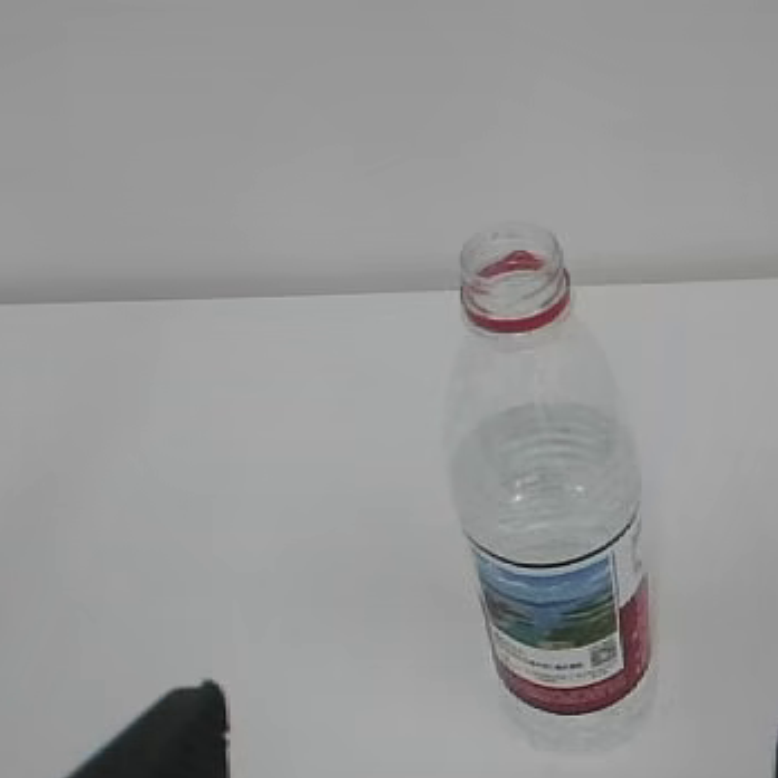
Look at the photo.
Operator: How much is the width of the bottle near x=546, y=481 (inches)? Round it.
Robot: 2 in.
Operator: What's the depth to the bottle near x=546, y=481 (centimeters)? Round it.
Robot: 34 cm.
